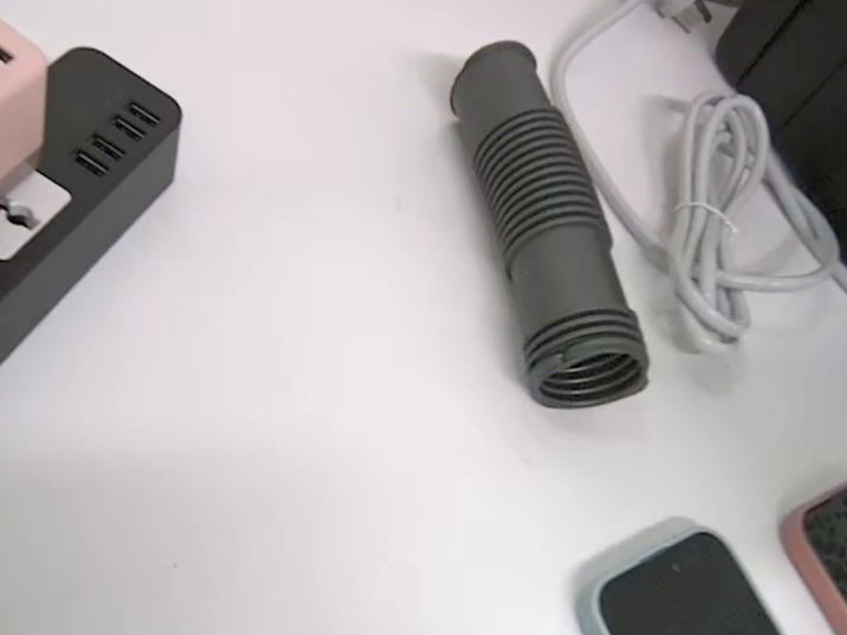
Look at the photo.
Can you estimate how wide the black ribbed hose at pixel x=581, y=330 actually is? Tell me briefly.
Best guess: 1.7 in.

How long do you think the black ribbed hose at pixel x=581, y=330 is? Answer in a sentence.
It measures roughly 6.5 in.

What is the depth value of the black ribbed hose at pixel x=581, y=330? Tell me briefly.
11.9 in or so.

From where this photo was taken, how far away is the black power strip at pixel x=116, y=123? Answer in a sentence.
The black power strip at pixel x=116, y=123 sits about 11.4 in away.

